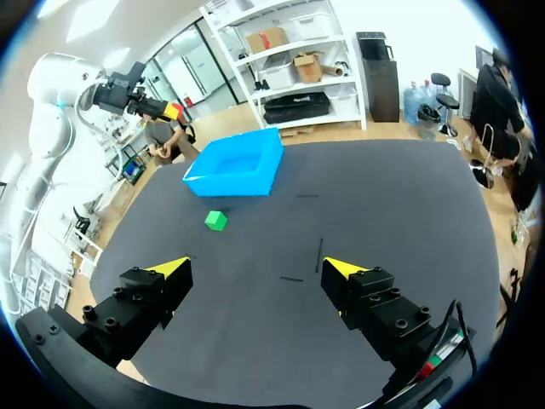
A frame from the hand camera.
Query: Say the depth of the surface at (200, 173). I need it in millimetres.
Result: Roughly 480 mm.
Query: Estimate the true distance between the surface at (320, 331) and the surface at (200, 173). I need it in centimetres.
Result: Roughly 46.0 cm.
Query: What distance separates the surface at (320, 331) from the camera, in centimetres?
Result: Roughly 18.5 cm.
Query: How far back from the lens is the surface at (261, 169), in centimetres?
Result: Roughly 34.4 cm.
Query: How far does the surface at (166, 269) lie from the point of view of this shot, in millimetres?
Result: Roughly 85 mm.
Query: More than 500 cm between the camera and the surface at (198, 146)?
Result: No.
